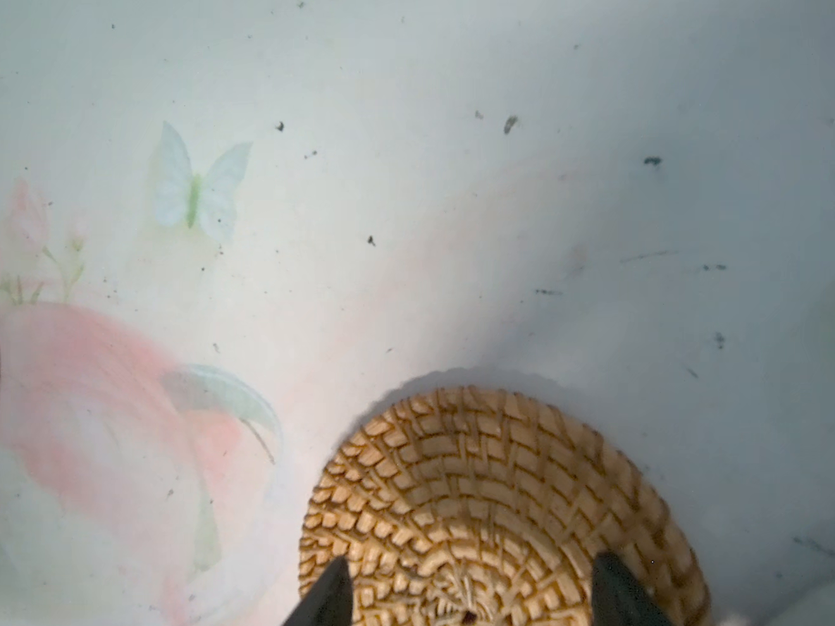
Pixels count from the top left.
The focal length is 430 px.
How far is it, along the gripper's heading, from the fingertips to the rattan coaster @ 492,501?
1.3 cm

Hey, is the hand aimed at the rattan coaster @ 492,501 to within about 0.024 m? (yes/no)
yes

